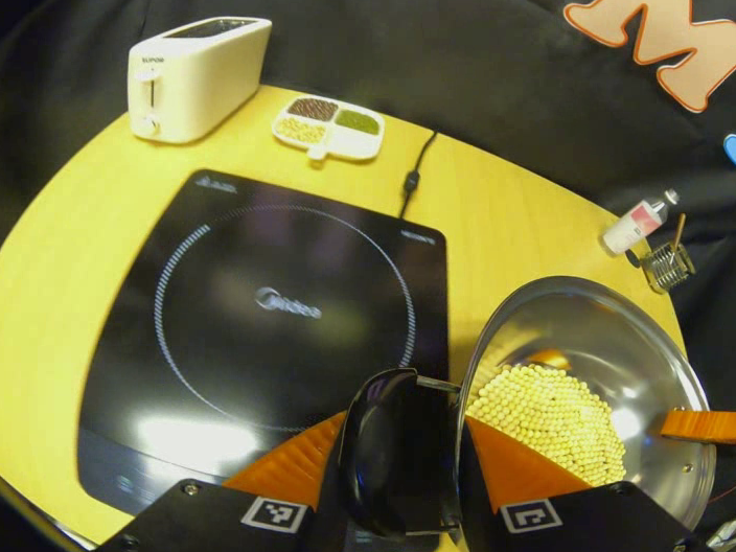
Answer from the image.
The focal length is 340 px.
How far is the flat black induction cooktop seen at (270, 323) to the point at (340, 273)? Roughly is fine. About 7 cm, straight-line.
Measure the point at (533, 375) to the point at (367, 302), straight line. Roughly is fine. Looks like 14 cm.
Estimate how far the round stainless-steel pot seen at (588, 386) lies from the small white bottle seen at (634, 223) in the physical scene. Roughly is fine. approx 42 cm
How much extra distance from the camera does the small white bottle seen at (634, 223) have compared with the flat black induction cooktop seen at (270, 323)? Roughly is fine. About 21 cm.
